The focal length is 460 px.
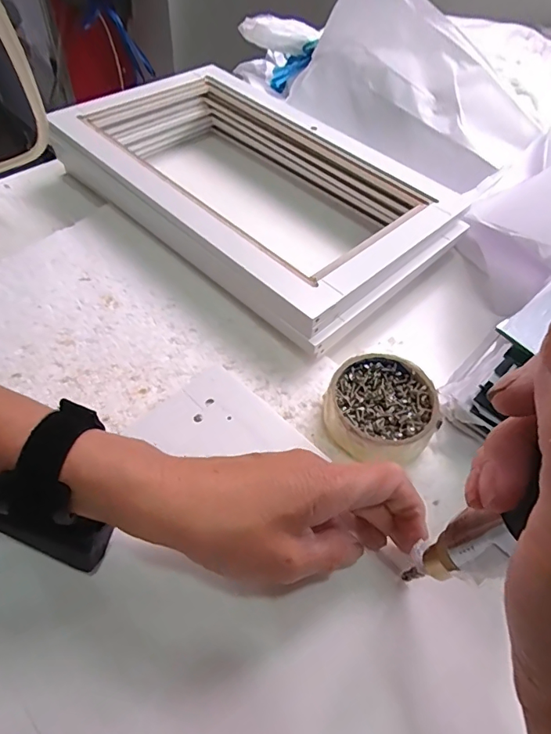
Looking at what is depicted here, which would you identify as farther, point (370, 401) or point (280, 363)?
point (280, 363)

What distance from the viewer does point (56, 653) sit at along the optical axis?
10.03 inches

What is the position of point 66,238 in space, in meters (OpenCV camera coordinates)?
(-0.225, -0.139, 0.496)

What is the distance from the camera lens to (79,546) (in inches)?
10.51

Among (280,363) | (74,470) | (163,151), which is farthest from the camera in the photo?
(163,151)

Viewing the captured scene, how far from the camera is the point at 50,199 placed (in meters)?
0.563

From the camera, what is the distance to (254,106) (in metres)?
0.612

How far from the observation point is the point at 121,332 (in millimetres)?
422

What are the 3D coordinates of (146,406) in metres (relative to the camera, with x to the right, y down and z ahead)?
(-0.104, 0.032, 0.373)

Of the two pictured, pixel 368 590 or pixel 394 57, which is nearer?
pixel 368 590

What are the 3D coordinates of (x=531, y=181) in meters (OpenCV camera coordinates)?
(0.283, -0.205, 0.507)

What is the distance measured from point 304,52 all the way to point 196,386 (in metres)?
0.585

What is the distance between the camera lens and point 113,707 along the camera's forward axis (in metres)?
0.245

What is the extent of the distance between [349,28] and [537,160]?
0.279m

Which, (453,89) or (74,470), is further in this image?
(453,89)

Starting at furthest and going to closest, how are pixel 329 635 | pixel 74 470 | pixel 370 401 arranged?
pixel 370 401 > pixel 329 635 > pixel 74 470

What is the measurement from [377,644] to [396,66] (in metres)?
0.623

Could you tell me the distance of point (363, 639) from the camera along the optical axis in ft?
0.896

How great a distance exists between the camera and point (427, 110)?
56.1 cm

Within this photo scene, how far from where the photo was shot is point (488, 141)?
54.9 centimetres

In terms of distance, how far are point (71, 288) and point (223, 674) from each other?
354mm

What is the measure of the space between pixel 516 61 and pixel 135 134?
51.4 cm

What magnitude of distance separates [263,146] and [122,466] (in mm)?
518
